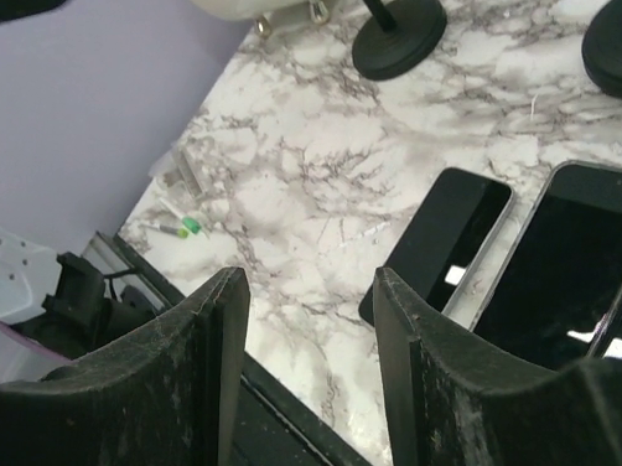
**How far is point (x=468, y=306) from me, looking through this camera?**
13.6 inches

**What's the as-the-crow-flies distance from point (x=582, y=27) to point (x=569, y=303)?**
9.4 inches

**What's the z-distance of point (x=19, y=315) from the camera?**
17.7 inches

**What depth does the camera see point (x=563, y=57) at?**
15.1 inches

